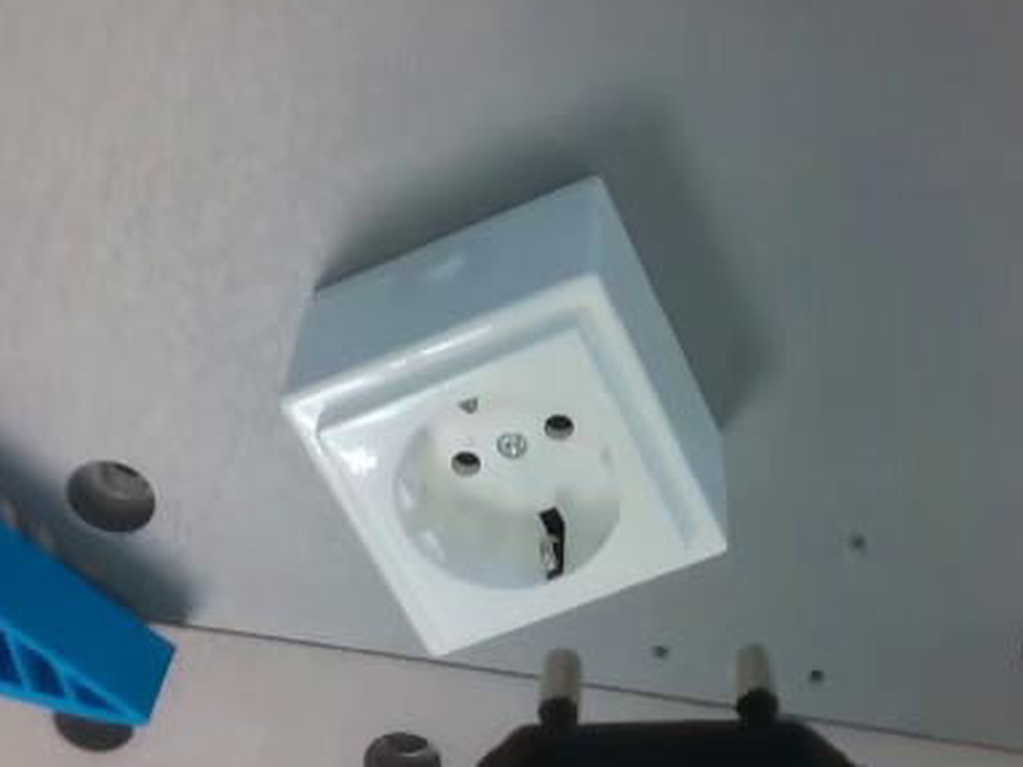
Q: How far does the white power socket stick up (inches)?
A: Approximately 2.1 in.
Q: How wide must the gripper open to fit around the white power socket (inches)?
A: Approximately 2.8 in.
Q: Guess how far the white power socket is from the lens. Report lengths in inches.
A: Approximately 11.6 in.
